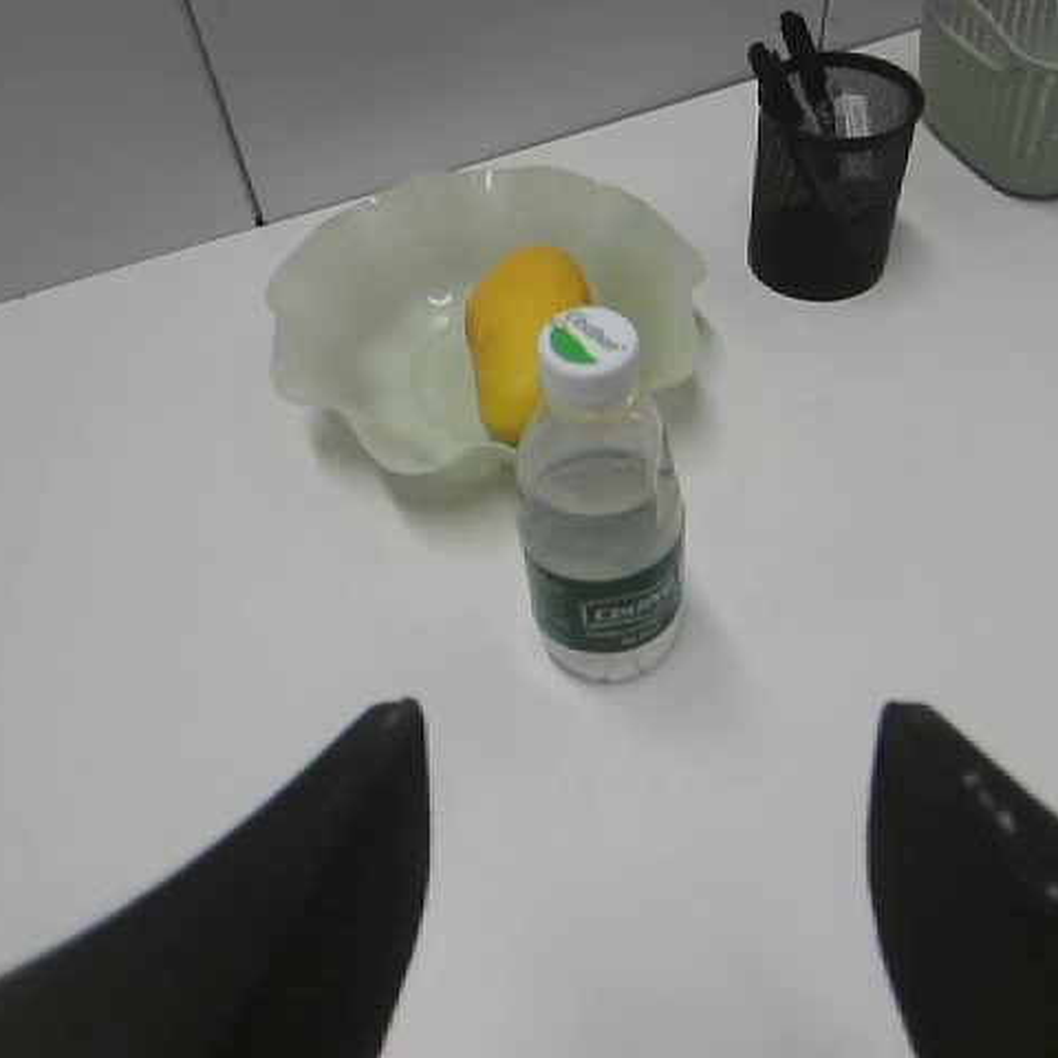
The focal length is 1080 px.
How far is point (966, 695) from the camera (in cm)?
43.6
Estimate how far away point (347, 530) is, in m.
0.497
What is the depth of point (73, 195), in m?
0.585
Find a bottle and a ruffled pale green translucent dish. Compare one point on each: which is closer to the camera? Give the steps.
Bottle: pixel (600, 490), depth ≈ 35.5 cm
Ruffled pale green translucent dish: pixel (369, 298), depth ≈ 56.4 cm
Comparison: 35.5 < 56.4
Answer: bottle
